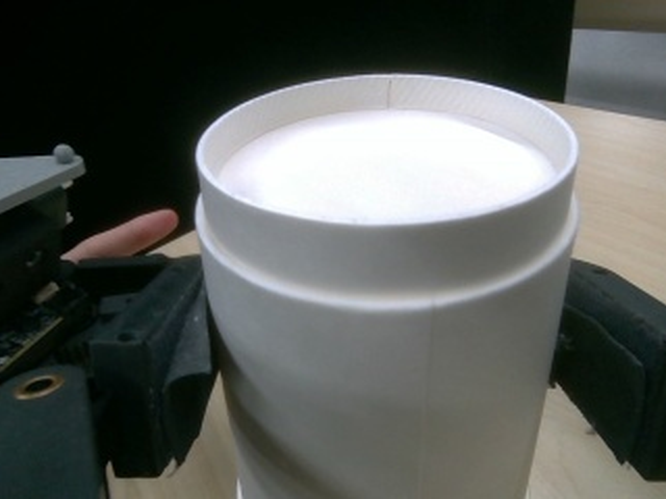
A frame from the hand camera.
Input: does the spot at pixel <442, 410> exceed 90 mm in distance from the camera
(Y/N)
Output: N.
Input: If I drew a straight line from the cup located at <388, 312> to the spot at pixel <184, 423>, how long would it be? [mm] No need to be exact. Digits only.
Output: 40
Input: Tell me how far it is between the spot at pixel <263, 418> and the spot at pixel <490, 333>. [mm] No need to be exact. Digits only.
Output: 38
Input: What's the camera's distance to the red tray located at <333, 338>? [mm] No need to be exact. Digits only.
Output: Not found.
